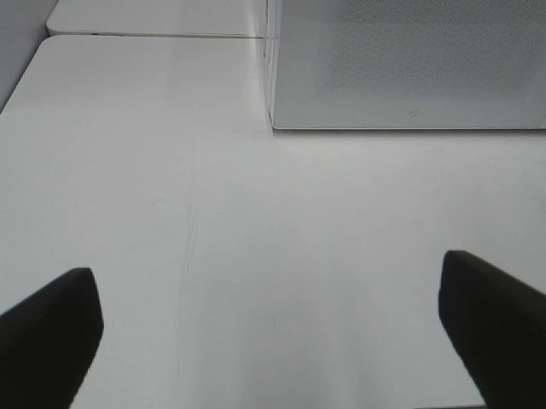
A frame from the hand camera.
Report the microwave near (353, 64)'s offset above or below the gripper's aim line in the gripper's own frame.
Options: up by 3.3 centimeters | down by 3.3 centimeters
up by 3.3 centimeters
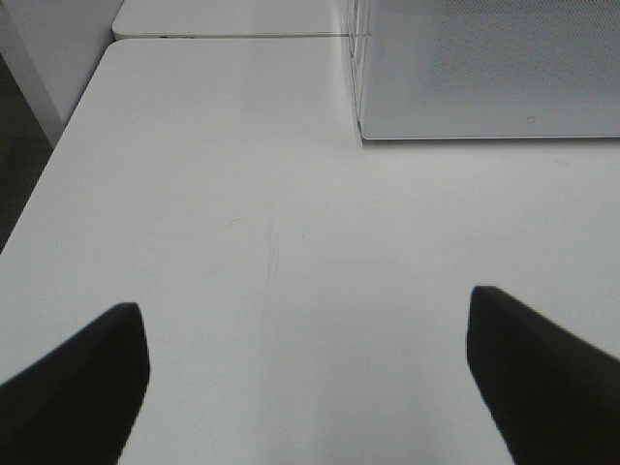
Report the microwave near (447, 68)'s offset above or below the gripper's aim line in the gripper's own frame.
Options: up by 3.7 centimeters | down by 3.7 centimeters
up by 3.7 centimeters
